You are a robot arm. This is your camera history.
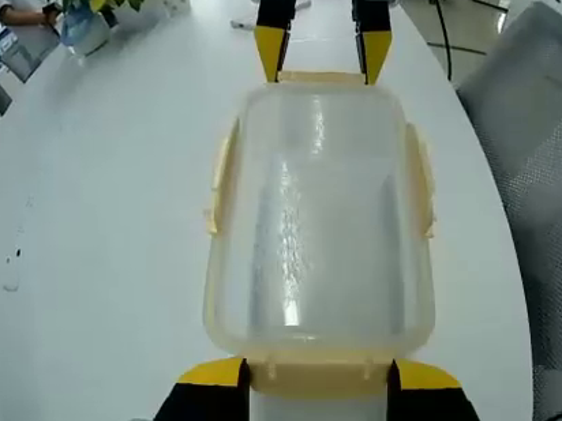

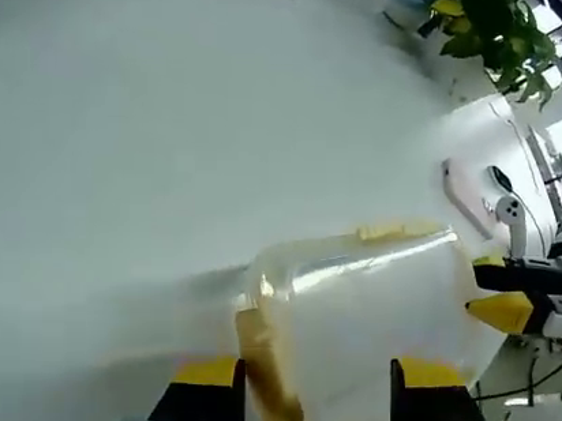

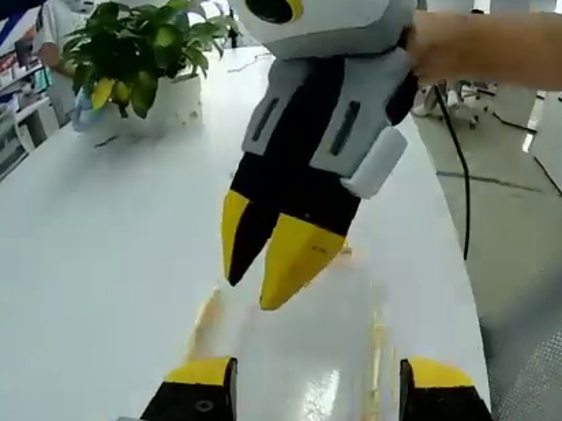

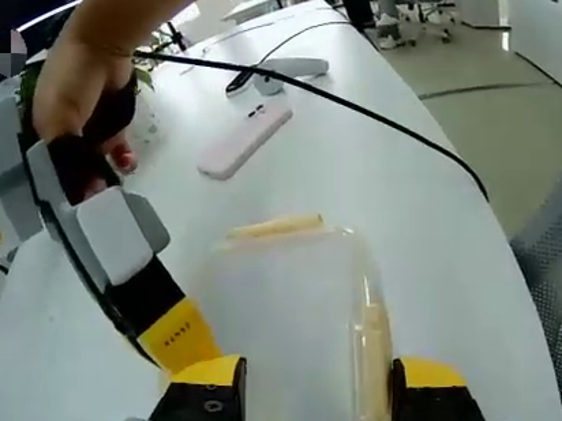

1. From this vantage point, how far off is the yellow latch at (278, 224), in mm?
270mm
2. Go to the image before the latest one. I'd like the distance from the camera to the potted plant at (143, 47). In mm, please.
433mm
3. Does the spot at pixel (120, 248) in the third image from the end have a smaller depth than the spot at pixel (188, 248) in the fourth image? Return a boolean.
true
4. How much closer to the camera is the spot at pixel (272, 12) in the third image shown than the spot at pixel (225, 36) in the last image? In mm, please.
1172mm
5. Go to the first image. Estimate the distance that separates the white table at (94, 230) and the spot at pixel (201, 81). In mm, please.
232mm
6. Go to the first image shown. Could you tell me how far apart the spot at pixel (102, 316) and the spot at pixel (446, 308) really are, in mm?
298mm
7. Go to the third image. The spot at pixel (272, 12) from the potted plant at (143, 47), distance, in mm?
472mm
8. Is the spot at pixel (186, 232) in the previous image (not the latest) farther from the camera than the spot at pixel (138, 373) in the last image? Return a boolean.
true
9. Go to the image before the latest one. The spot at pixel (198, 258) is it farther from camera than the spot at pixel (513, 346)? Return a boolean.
true
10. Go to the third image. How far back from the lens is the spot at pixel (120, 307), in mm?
261mm
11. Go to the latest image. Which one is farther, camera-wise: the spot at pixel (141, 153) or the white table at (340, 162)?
the spot at pixel (141, 153)
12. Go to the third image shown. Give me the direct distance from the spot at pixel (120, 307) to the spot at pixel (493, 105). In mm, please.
4099mm
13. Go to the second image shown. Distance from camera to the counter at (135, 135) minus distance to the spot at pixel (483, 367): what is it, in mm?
-101mm
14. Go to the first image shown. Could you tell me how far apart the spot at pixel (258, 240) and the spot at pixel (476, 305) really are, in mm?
175mm
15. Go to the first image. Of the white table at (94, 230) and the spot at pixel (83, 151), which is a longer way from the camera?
the spot at pixel (83, 151)
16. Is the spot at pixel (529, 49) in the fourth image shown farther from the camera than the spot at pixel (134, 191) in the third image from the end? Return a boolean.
true
